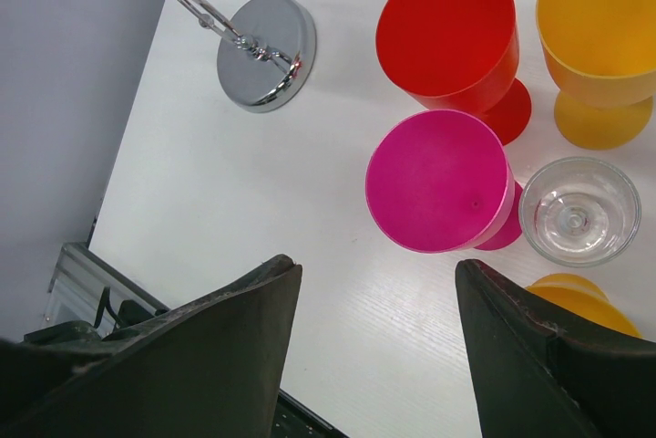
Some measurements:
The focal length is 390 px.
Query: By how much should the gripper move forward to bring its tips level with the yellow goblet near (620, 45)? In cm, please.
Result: 15.9 cm
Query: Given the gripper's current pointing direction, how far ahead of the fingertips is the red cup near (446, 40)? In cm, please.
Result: 16.1 cm
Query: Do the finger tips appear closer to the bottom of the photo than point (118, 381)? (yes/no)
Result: No
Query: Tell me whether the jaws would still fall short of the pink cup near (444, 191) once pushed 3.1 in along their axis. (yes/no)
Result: Yes
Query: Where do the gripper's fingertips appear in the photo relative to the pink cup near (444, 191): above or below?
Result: Below
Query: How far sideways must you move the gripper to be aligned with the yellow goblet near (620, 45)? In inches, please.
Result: Right by 6.0 in
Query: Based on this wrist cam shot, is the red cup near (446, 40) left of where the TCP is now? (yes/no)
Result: No
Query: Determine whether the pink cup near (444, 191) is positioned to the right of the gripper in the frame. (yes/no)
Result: Yes
